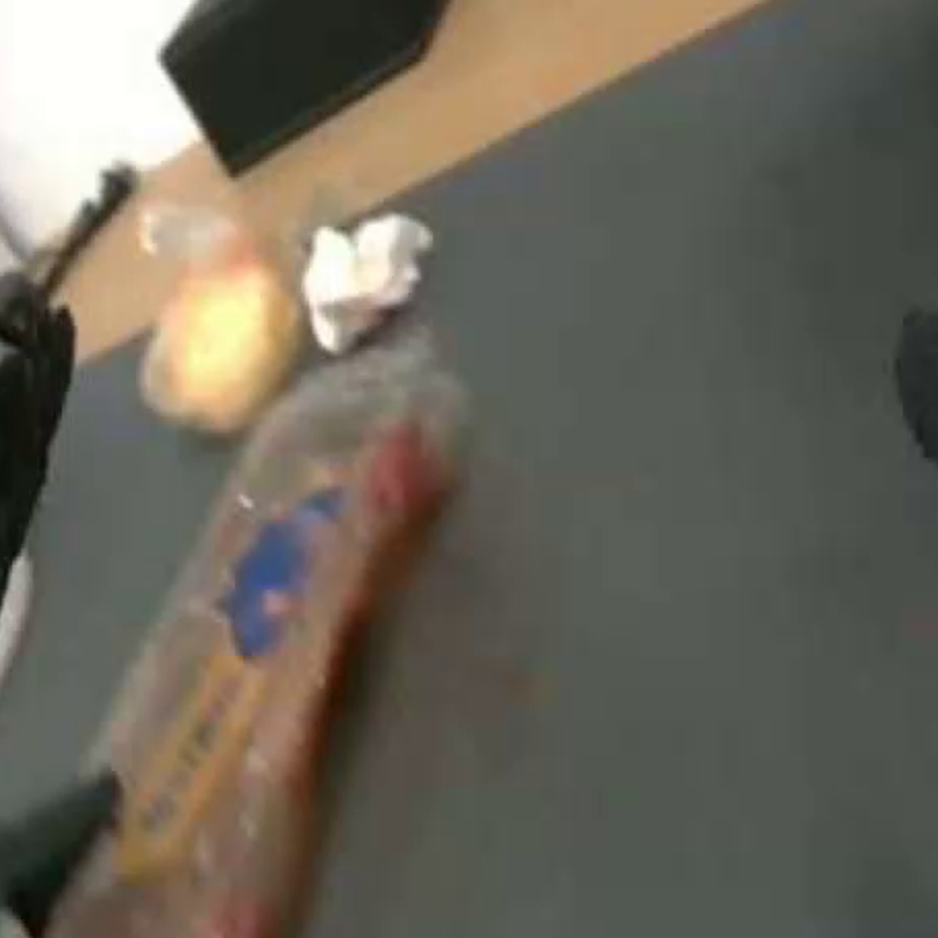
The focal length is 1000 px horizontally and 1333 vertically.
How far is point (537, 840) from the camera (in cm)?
27.1
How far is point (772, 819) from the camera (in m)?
0.234
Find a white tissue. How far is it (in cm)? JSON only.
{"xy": [363, 273], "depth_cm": 47.6}
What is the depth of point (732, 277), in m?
0.355
